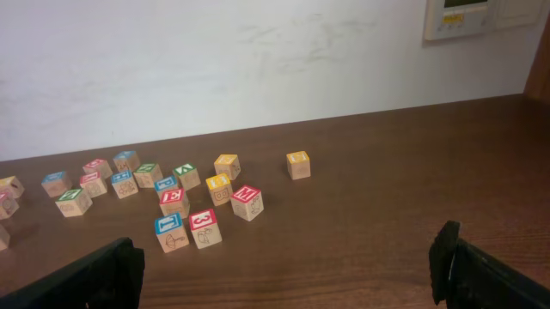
How much is the distance from the spot at pixel (297,88) to the spot at pixel (415,193), in millimetres? Just the number. 323
How much is the distance from the spot at pixel (306,227) to the spot at pixel (26,261), in millimetres? Just the number. 353
How much is the distance from the spot at pixel (265,181) to the spot at pixel (288,134), in millimetres? Just the number. 169
i need the depth for the spot at pixel (26,261)
Measure in millimetres. Just the number. 346
Along the viewing direction, how far away is the spot at pixel (415,193), in millimetres? Just the number. 369
which is deeper the spot at pixel (297,88) or the spot at pixel (419,188) spot at pixel (297,88)
